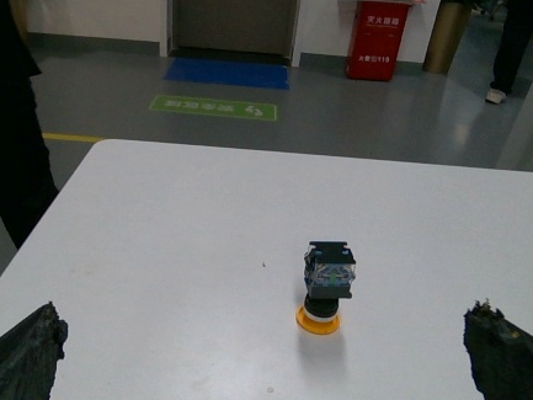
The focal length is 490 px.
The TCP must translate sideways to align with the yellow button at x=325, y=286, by 8.0 centimetres to the right.
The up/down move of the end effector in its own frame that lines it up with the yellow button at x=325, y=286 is 17.0 centimetres down.
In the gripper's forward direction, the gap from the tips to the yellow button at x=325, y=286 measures 23.4 centimetres.
